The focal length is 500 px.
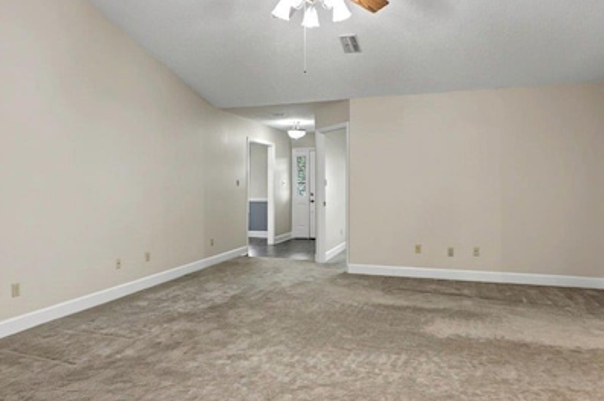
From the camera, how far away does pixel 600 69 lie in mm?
5518

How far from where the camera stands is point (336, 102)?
712cm

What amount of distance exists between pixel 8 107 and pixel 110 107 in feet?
4.11

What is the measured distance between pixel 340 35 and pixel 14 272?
3814mm

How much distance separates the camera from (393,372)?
130 inches

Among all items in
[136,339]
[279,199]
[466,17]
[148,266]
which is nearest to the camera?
[136,339]

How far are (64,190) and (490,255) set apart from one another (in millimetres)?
4946

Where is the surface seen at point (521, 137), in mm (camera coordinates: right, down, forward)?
(2700, -784, 6143)

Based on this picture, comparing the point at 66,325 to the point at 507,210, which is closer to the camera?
the point at 66,325

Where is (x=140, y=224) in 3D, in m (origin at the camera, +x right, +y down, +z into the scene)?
(-1.86, 0.27, 5.71)

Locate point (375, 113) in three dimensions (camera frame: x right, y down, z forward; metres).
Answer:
(0.99, -1.19, 6.73)

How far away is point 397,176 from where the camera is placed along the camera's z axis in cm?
664

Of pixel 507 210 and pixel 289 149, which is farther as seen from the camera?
pixel 289 149

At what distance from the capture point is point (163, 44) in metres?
5.58

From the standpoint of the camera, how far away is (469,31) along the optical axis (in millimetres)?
4975

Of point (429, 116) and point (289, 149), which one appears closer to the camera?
point (429, 116)

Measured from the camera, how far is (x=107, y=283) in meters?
5.19

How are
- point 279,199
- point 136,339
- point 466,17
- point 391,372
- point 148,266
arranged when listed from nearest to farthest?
1. point 391,372
2. point 136,339
3. point 466,17
4. point 148,266
5. point 279,199

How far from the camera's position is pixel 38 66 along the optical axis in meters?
4.26

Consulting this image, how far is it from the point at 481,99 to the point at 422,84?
2.56 ft

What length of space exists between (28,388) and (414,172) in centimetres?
498

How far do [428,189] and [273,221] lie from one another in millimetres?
4452

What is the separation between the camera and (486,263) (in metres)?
6.33
